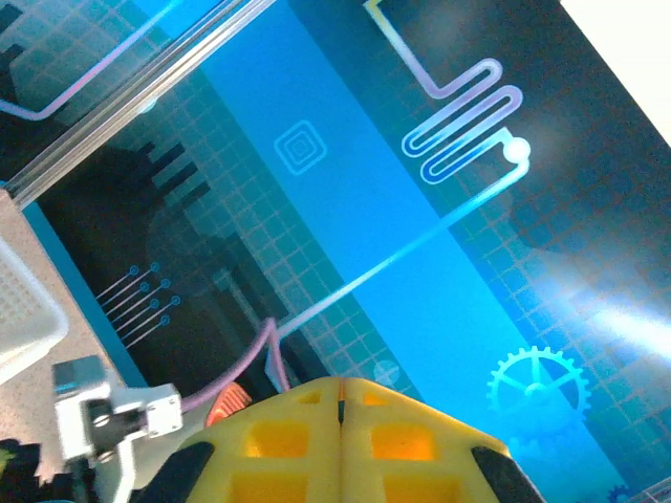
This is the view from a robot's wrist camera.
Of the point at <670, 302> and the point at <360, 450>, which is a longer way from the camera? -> The point at <670, 302>.
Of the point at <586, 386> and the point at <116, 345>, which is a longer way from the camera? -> The point at <116, 345>.
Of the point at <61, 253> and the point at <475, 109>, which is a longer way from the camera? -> The point at <61, 253>.
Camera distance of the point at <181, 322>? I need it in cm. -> 74.0 cm.
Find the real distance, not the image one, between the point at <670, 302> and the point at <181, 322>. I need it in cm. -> 79.5 cm.
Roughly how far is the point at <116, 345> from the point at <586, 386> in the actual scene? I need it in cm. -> 80.7 cm.
